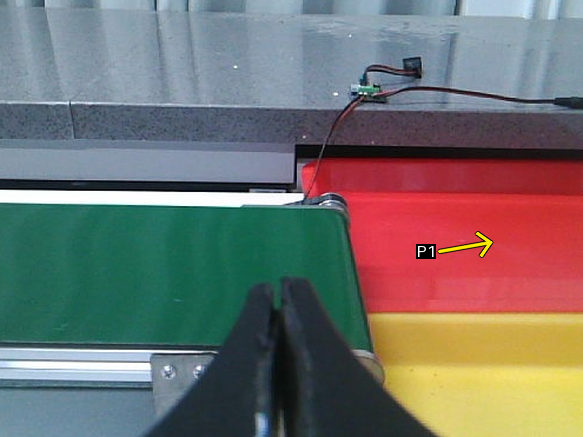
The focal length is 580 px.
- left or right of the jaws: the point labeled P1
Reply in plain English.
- I'd say right.
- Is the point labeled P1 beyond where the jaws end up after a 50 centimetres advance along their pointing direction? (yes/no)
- no
